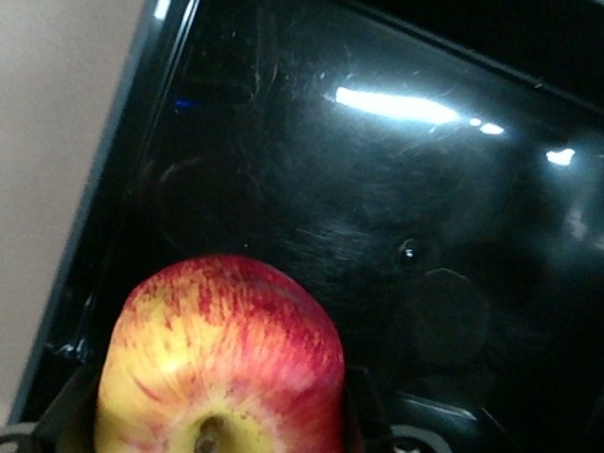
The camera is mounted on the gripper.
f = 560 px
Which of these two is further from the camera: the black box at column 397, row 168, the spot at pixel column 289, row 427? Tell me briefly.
The black box at column 397, row 168, by depth.
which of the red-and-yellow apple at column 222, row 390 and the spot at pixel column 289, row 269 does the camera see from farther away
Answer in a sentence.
The spot at pixel column 289, row 269 is further.
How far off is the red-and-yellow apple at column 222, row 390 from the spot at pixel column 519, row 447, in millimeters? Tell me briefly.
roughly 280mm
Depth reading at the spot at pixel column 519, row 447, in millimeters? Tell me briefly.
Somewhere near 350mm.
